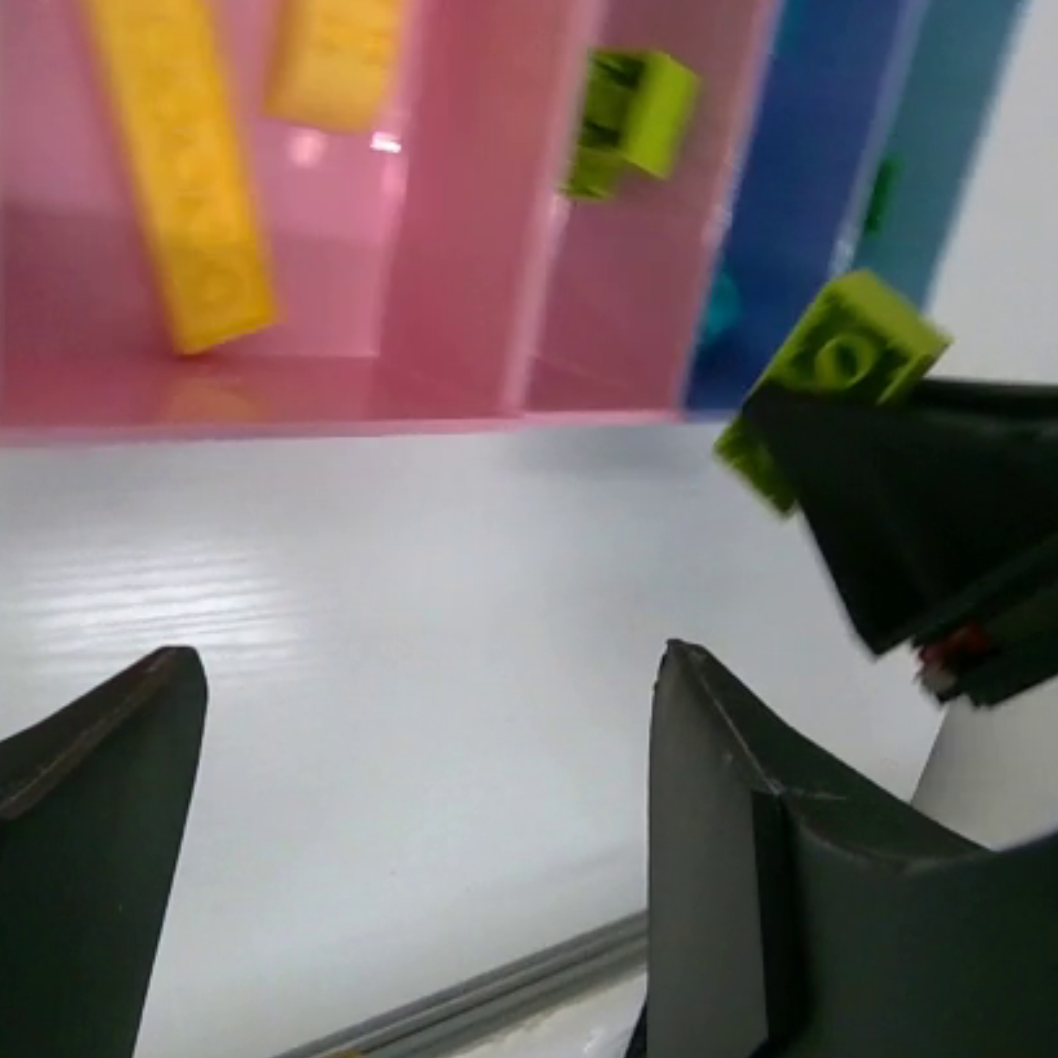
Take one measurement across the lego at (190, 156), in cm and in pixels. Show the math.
Physical size ≈ 3.1 cm
Opposite edges: (130, 170), (238, 146)
Size in pixels = √((238 − 130)² + (170 − 146)²) = 111 px
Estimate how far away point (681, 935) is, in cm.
10.7
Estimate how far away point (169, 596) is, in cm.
33.5
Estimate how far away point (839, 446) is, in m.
0.263
